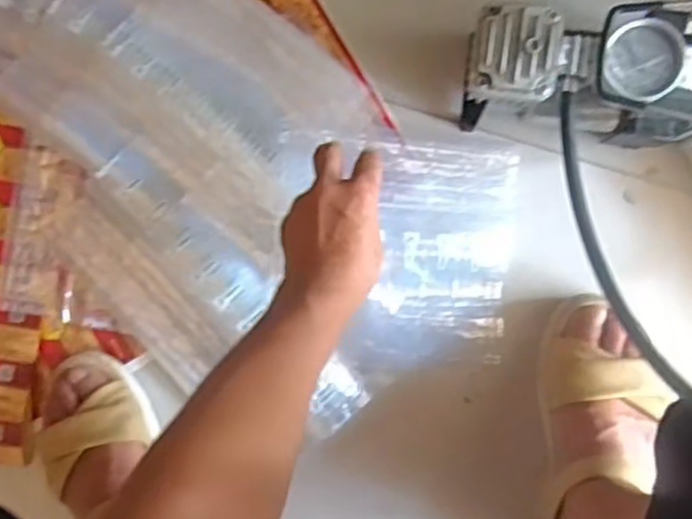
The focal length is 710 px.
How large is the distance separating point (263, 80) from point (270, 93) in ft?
0.044

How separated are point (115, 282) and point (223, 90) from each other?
0.201m

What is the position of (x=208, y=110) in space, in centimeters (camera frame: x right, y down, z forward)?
(-12.0, -12.9, 61.7)

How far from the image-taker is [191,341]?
25.15 inches

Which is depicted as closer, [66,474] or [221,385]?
[221,385]

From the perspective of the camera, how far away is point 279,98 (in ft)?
2.066

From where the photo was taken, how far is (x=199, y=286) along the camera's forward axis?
613mm

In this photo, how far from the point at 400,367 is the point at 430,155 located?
18.9 cm

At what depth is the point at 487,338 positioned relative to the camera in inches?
24.73

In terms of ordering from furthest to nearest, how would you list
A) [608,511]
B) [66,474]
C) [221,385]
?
[66,474] → [608,511] → [221,385]

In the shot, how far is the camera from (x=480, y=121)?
24.68 inches

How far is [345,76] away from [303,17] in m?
0.065

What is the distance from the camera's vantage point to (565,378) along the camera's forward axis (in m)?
0.580

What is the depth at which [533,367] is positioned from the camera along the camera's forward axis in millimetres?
626

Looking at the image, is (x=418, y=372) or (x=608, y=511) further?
(x=418, y=372)

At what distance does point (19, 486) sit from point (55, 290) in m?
0.275

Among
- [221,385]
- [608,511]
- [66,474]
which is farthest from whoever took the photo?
[66,474]

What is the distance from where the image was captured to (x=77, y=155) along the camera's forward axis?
637 millimetres

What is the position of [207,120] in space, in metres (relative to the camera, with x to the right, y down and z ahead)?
(-0.122, -0.121, 0.617)

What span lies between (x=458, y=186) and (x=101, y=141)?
322 mm

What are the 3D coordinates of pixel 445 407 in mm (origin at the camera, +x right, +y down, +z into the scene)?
(91, 136, 645)

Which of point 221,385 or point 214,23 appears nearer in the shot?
point 221,385

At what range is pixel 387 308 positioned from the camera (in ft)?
2.004
